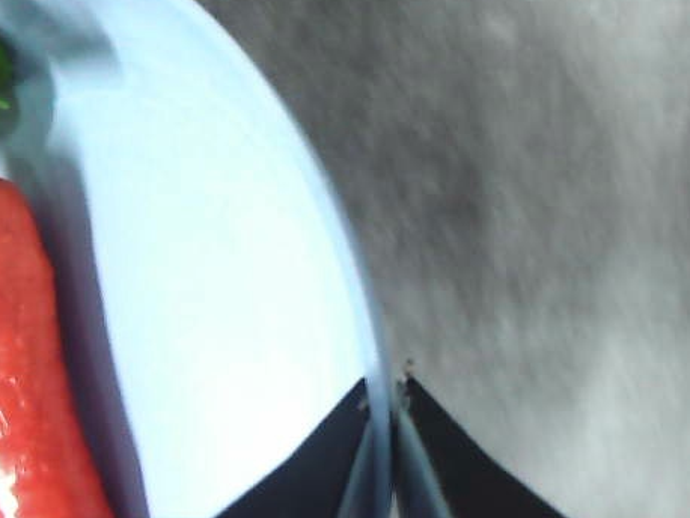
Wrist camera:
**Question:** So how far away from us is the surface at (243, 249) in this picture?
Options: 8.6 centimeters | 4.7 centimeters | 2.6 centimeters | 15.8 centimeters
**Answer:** 15.8 centimeters

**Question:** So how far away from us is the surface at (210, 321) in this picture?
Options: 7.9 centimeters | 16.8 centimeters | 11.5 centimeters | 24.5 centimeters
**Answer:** 16.8 centimeters

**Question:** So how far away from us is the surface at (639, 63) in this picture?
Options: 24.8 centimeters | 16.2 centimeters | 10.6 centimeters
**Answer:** 16.2 centimeters

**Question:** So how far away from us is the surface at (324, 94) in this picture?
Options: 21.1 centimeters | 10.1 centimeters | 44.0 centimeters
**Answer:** 21.1 centimeters

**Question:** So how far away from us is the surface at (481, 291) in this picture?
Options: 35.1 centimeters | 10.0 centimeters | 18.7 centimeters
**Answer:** 18.7 centimeters

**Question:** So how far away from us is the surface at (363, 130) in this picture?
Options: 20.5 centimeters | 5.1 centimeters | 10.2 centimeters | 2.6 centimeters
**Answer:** 20.5 centimeters

